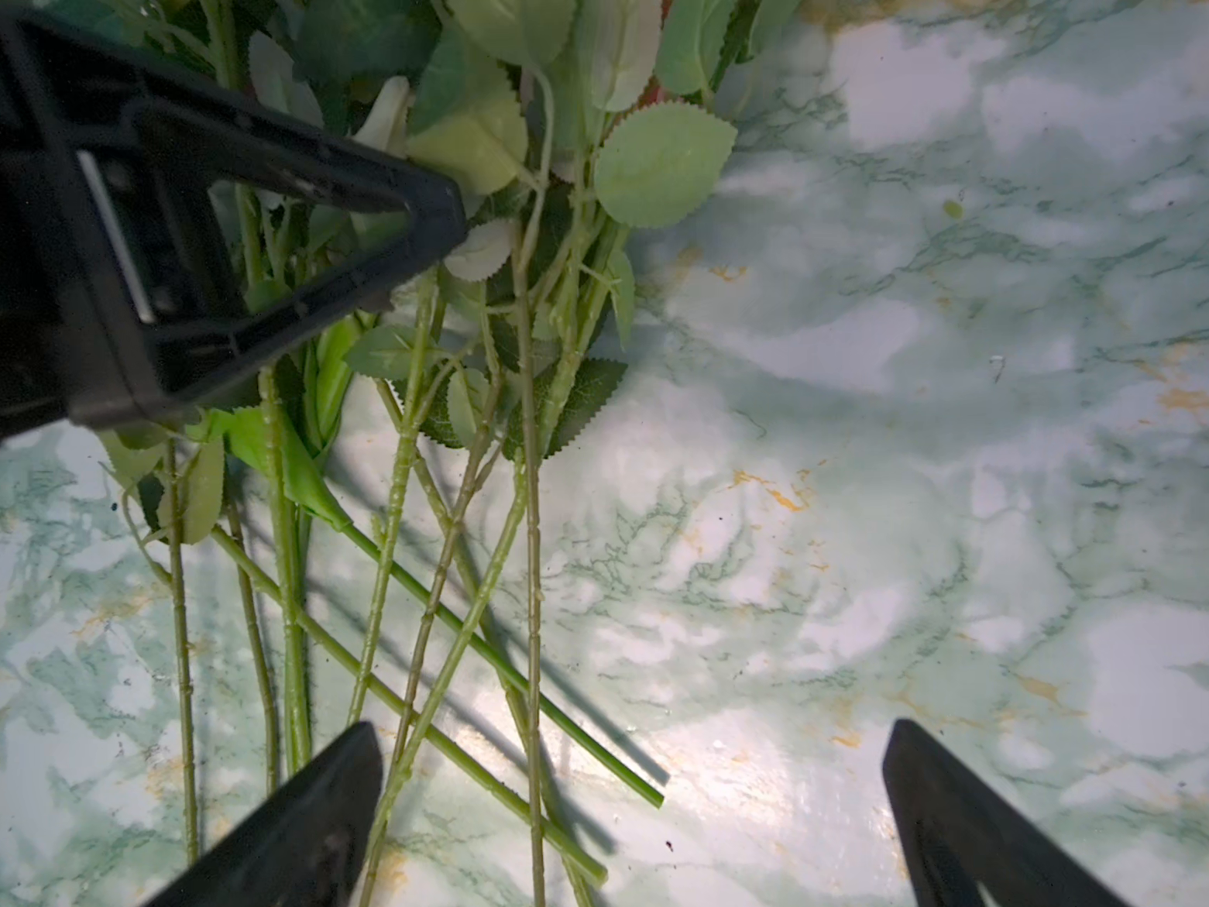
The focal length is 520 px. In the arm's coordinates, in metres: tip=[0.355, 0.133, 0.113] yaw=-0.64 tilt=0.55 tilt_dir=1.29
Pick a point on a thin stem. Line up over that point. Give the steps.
Thin stem: pixel (235, 524)
Going straight down, the gripper lands at: (679, 613)
Error right in the image ≈ -0.207 m
Error up in the image ≈ 0.025 m
Image right, in the arm's axes = (cos(yaw), sin(yaw)) = (cos(-0.64), sin(-0.64)) = (0.802, -0.597)
Image up, in the arm's axes = (-sin(yaw), cos(yaw)) = (0.597, 0.802)
Move = error right × image right + error up × image up = -0.207 × (0.802, -0.597) + 0.025 × (0.597, 0.802) = (-0.151, 0.144) m
New position = tip + move = (0.355, 0.133) + (-0.151, 0.144) = (0.204, 0.277) m
Length of the move = √((-0.151)² + 0.144²) = 0.209 m
Lined up to begin with (within 0.02 m)? 0.209 ≥ 0.02, so no
